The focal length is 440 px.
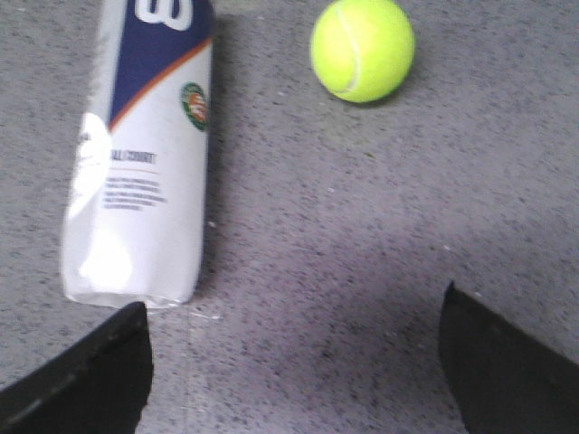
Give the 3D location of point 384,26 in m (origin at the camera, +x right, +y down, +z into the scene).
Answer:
(0.059, -0.109, 0.271)

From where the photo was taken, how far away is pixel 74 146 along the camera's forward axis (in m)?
0.33

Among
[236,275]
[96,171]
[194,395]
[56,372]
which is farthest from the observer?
[236,275]

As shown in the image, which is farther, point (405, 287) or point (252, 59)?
point (252, 59)

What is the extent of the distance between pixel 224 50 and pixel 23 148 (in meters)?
0.17

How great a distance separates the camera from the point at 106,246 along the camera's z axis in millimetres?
222

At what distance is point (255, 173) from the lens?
30.9cm

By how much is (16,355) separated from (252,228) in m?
0.16

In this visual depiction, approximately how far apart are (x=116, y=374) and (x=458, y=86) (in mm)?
302

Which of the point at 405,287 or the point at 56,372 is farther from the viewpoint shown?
the point at 405,287

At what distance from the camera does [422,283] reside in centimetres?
27.3

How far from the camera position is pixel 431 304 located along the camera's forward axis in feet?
0.88

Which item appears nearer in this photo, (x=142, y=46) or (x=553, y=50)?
(x=142, y=46)

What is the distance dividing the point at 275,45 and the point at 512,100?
0.18m

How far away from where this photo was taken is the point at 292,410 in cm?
25.3

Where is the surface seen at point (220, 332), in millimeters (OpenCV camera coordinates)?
(-40, 77, 272)

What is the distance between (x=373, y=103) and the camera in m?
0.32

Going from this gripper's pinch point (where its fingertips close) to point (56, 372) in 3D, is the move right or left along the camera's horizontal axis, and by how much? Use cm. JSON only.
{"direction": "left", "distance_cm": 4.4}

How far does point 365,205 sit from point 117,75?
0.558ft

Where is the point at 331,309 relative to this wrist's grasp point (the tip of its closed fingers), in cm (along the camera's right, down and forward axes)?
(2.4, 3.1, 15.5)

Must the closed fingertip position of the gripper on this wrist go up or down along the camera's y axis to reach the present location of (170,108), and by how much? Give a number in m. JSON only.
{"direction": "up", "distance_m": 0.089}

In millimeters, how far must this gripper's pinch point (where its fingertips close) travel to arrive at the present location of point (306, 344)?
157

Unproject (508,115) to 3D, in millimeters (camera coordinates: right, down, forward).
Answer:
(153, -63, 309)

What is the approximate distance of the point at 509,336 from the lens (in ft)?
0.29

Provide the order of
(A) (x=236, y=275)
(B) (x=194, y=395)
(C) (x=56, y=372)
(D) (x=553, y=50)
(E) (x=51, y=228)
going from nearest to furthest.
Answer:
(C) (x=56, y=372) → (B) (x=194, y=395) → (A) (x=236, y=275) → (E) (x=51, y=228) → (D) (x=553, y=50)

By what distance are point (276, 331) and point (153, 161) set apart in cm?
12.3

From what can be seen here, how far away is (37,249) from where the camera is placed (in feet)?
0.99
